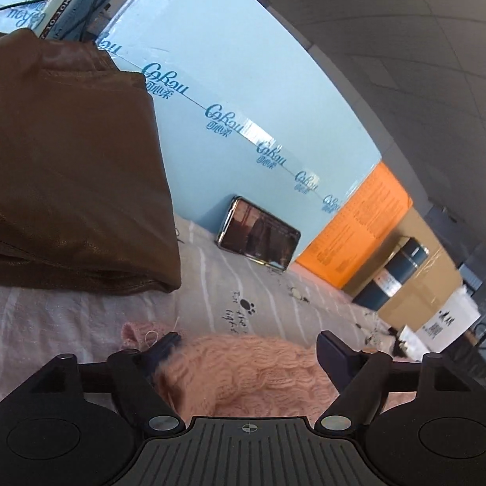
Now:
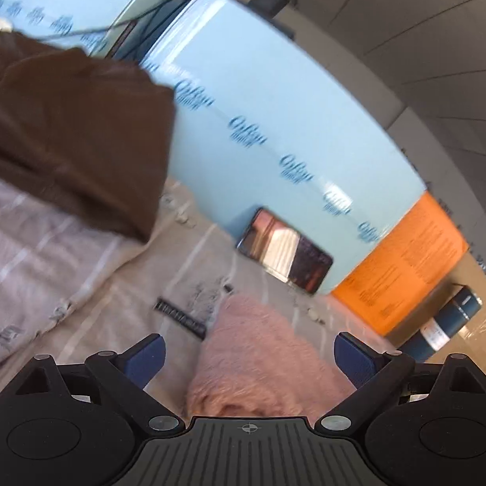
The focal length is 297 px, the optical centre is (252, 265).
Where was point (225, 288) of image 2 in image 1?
[243, 305]
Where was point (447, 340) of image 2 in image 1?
[400, 287]
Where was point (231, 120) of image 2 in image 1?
[208, 108]
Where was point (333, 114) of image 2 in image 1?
[310, 96]
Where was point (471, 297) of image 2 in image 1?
[419, 248]
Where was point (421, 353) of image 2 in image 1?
[377, 300]
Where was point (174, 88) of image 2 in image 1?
[142, 73]
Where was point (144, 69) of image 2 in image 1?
[103, 50]
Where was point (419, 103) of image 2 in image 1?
[328, 41]
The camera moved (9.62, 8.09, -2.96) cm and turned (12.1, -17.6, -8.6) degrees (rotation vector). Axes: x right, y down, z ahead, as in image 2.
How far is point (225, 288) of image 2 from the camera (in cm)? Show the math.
Same point in image 1: (243, 305)
Lens distortion: small
Corrected for the turn = (243, 305) rotated by (-12.1, 17.6, 8.6) degrees = (327, 380)
Disparity in x = 327 − 225 = 102 px
Pixels from centre = 327 − 252 = 75 px
Depth = (focal length × move right − pixels from centre × move ahead) / disparity = (297 × 9.62 − 75 × (-2.96)) / 102 = (2857.14 − (-222)) / 102 = 3079.14 / 102 = 30.2 cm
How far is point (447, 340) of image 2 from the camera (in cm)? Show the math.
Same point in image 1: (400, 287)
Lens distortion: too large to triangulate
Estimated depth ≈ 51.3 cm
